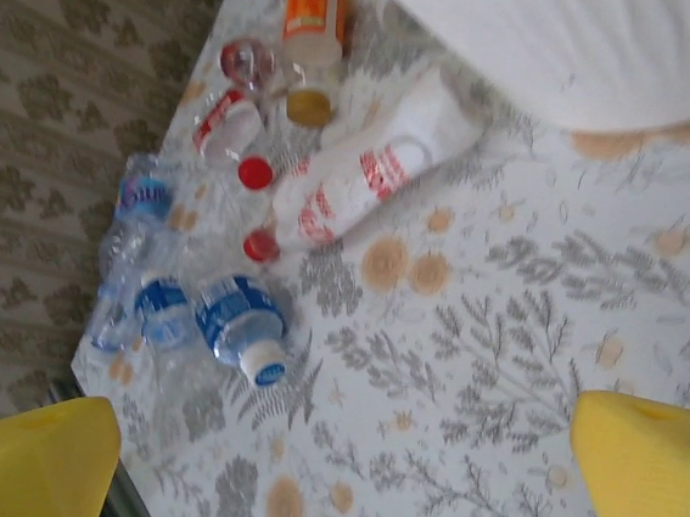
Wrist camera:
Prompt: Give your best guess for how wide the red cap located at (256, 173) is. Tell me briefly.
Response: 3.2 cm

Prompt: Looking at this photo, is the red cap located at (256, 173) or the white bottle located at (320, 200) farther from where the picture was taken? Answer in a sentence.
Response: The red cap is the farther one.

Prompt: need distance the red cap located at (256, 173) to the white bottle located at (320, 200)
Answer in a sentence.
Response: I'd say 12.2 cm.

